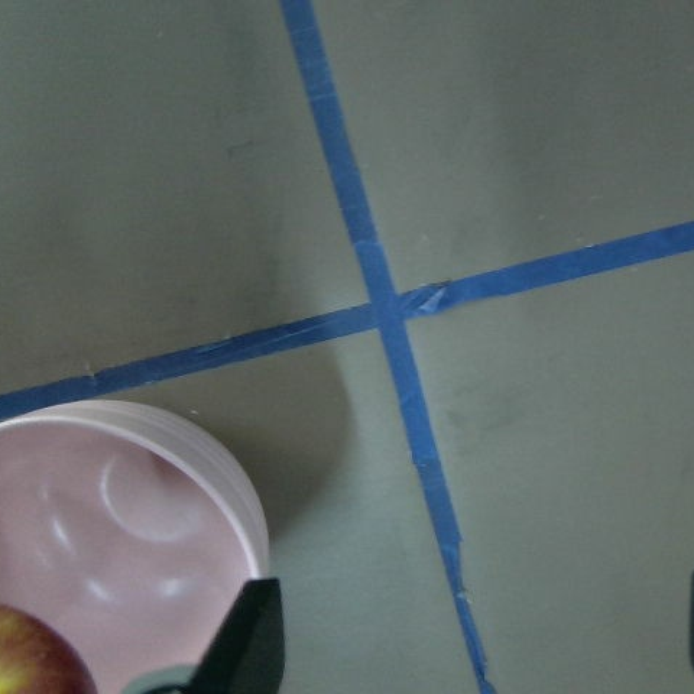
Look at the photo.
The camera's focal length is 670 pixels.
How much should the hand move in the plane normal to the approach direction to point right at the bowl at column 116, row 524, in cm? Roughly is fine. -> left: 15 cm and down: 3 cm
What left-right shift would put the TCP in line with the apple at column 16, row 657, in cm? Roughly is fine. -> left: 12 cm
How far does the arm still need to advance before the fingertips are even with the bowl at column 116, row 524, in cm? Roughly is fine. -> about 12 cm
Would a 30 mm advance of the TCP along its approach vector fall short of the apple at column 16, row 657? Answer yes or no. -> no
